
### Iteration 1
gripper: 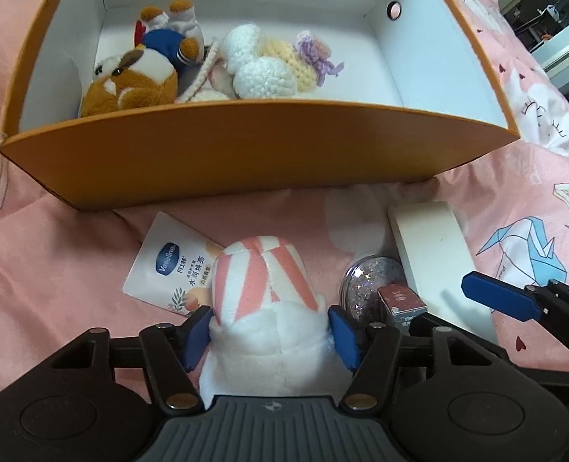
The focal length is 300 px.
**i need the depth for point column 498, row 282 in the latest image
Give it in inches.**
Depth: 6.0 in.

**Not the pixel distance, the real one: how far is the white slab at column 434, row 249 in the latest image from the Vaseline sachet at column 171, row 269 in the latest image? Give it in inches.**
Close to 7.5 in.


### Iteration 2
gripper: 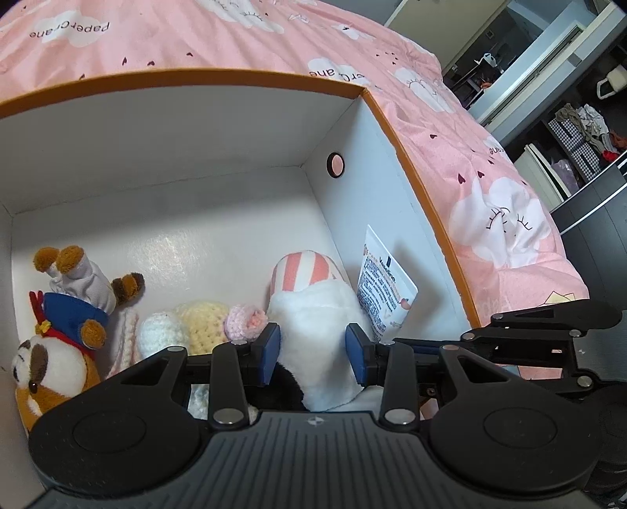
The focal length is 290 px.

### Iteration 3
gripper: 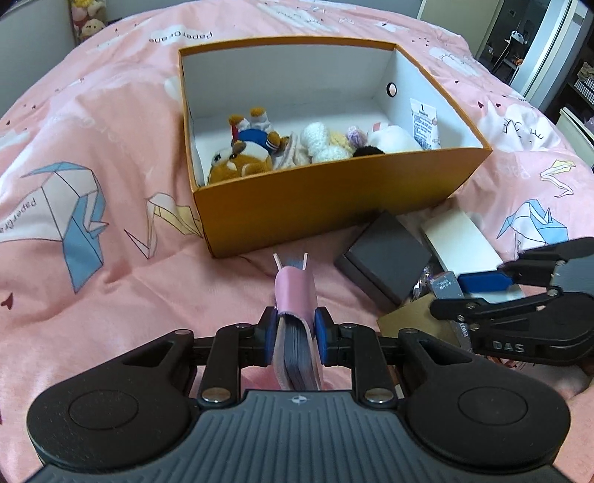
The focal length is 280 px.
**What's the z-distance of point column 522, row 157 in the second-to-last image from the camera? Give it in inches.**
About 63.3 in from the camera.


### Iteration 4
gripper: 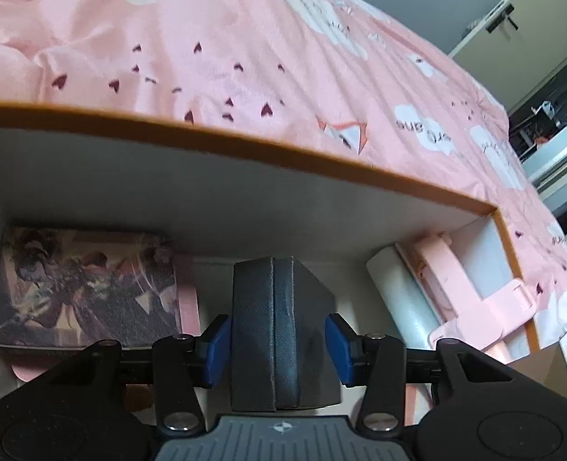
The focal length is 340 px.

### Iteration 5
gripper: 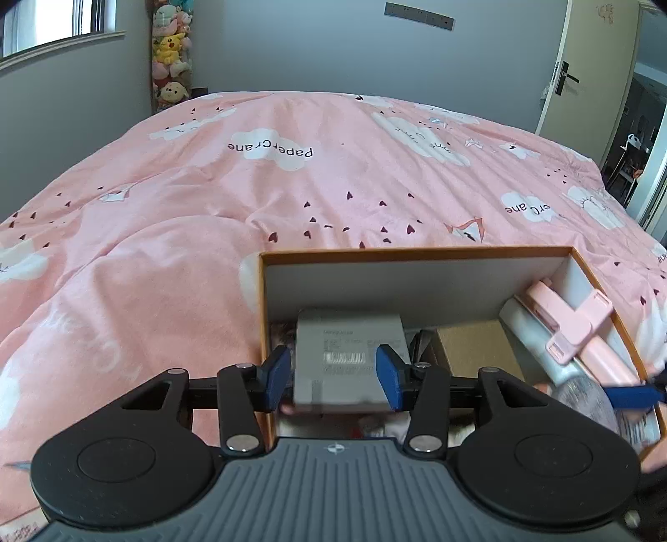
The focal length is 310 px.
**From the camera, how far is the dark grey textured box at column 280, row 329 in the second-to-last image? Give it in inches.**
5.1 in from the camera.

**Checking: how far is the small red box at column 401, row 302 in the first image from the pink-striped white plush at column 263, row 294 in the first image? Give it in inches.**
Approximately 4.0 in.

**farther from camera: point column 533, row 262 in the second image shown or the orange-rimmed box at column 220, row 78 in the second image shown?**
The farther one is point column 533, row 262 in the second image shown.

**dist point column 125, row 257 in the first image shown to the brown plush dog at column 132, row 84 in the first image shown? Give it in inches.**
Straight line: 4.1 in.

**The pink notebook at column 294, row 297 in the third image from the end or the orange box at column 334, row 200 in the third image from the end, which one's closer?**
I'd say the pink notebook.

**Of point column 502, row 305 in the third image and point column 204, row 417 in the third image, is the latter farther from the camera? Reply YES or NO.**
NO

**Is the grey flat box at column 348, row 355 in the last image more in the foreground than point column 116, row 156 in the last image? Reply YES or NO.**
YES

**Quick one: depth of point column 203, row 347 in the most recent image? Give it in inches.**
Approximately 8.2 in.

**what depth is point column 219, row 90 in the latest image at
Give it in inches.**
About 64.6 in from the camera.

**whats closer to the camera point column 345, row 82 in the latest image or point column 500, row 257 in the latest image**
I'd say point column 500, row 257 in the latest image.

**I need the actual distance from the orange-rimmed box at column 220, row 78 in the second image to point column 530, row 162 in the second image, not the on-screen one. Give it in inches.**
I get 86.0 in.

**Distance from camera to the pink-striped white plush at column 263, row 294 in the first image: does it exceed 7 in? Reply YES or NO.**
NO

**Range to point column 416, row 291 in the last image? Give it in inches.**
About 9.9 in.

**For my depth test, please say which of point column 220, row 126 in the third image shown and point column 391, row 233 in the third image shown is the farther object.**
Point column 220, row 126 in the third image shown sits farther back.

